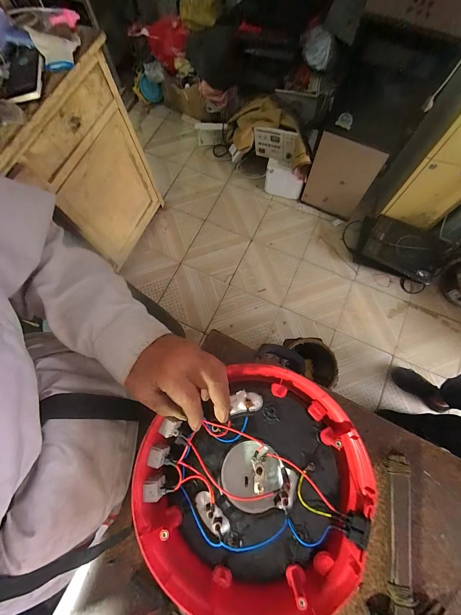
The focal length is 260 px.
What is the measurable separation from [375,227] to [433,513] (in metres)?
1.258

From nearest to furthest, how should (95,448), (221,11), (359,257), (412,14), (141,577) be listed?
(95,448)
(141,577)
(412,14)
(221,11)
(359,257)

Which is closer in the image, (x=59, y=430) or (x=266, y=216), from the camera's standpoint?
(x=59, y=430)

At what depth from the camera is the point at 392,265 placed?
128.6 cm

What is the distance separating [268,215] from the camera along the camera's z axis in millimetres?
1436

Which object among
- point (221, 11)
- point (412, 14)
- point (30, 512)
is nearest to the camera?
point (30, 512)

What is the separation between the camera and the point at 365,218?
137.1 cm

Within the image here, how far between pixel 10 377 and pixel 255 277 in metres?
1.201

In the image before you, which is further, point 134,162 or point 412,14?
point 134,162

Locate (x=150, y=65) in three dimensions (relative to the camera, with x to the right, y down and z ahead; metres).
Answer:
(-0.360, -1.086, 1.179)

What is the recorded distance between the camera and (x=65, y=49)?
690 mm

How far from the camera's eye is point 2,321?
0.224 metres

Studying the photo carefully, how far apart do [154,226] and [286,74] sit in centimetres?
93.2

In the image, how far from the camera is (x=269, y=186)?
5.604ft

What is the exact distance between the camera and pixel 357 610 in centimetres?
41.0

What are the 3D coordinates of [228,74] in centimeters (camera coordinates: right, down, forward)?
(-1.1, -105.2, 118.8)

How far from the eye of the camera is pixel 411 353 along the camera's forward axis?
124.6cm

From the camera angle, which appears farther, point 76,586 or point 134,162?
point 134,162

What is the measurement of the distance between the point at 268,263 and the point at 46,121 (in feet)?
3.267

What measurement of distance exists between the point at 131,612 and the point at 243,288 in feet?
3.713

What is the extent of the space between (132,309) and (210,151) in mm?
1461

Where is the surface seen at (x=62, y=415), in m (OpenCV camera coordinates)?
(-0.199, 0.128, 0.310)

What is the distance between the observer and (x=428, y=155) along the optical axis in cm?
102.1
